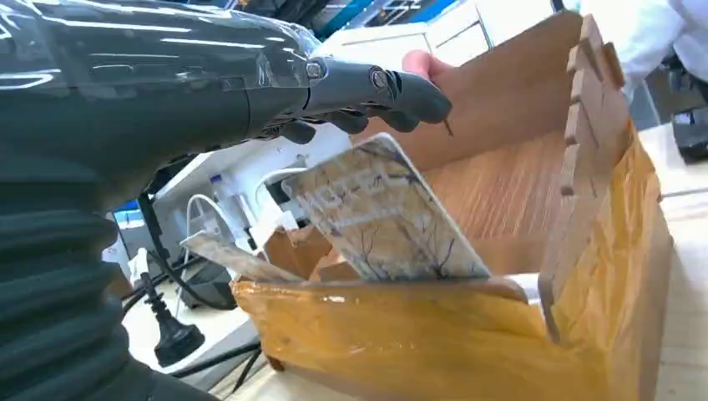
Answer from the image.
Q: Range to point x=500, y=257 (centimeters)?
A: 16.3 centimeters.
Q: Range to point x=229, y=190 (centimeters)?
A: 101.0 centimeters.
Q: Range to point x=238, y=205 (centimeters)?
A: 101.1 centimeters.
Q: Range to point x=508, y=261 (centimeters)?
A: 15.8 centimeters.
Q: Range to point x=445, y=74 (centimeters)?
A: 24.0 centimeters.
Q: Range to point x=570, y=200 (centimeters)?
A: 10.5 centimeters.
